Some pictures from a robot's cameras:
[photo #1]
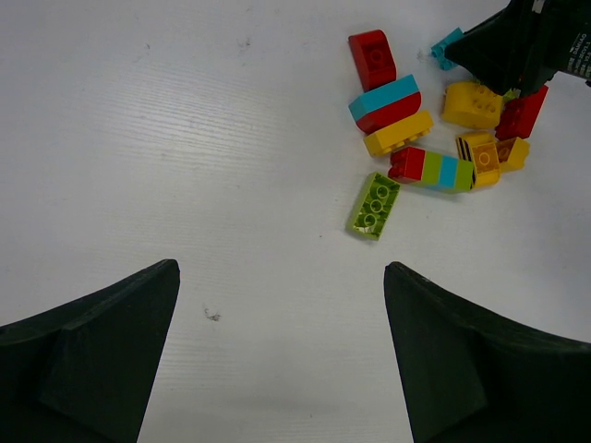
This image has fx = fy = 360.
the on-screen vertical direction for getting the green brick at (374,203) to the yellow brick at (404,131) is up
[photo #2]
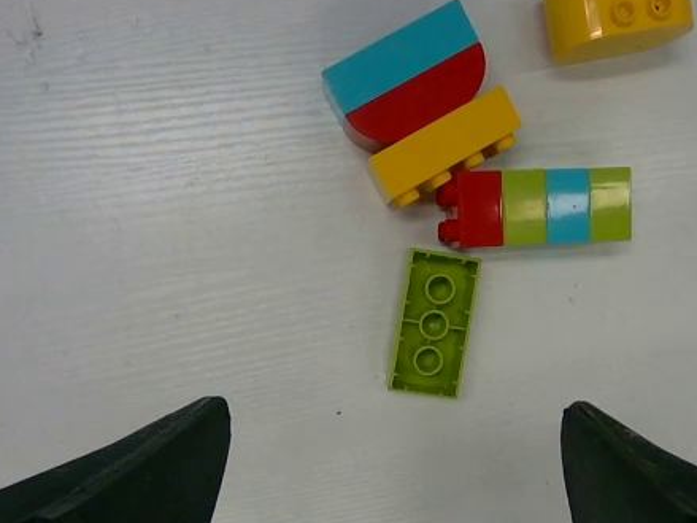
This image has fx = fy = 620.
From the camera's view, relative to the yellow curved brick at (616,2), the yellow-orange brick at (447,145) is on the left.
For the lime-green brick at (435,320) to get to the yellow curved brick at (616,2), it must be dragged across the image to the right.
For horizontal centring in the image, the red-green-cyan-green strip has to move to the left.
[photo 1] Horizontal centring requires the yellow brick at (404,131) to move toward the left.
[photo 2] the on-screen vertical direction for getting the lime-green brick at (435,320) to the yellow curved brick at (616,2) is up
